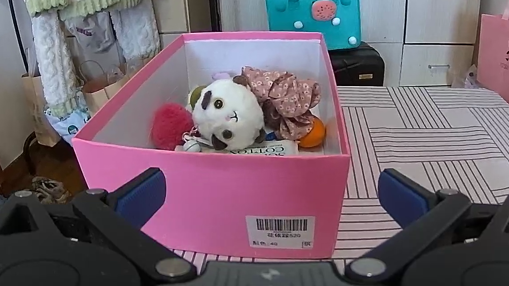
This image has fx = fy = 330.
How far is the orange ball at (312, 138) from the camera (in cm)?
37.1
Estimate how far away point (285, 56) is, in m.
0.469
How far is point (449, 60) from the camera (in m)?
1.253
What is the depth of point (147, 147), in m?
0.356
